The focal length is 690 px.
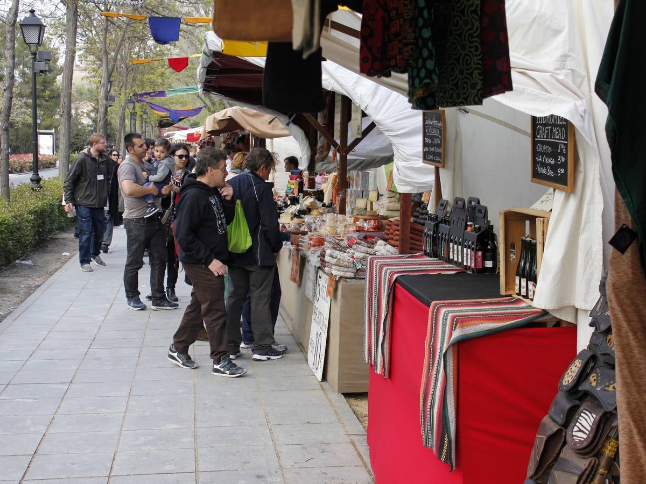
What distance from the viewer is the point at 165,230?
8531 mm

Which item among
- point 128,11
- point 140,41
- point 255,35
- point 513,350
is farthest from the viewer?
point 140,41

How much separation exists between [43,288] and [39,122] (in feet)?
209

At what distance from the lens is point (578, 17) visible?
9.99ft

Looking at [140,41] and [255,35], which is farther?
[140,41]

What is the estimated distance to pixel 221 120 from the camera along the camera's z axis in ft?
45.2

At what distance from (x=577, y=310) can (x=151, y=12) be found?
24295mm

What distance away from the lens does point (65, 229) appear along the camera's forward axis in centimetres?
1742

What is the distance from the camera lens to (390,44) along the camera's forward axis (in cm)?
234

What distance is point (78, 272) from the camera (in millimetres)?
11439

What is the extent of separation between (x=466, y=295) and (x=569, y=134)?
3.06 feet

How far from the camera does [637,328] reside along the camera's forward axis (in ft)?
6.48

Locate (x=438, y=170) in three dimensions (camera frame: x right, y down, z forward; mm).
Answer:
(857, -529, 5123)

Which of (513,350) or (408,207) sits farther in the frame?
(408,207)

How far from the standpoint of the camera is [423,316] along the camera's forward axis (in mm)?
3428

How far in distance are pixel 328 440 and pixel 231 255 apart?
7.07ft

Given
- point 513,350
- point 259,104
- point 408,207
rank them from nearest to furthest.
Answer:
1. point 513,350
2. point 408,207
3. point 259,104

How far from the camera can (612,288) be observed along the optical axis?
6.61 feet

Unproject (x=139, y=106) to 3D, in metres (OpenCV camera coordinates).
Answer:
(-13.13, -9.71, 49.56)

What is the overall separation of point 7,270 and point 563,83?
10.3 m

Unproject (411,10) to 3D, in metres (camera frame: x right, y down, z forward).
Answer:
(0.29, -0.77, 2.29)

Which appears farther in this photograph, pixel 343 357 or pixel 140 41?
pixel 140 41

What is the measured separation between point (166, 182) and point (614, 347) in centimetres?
736
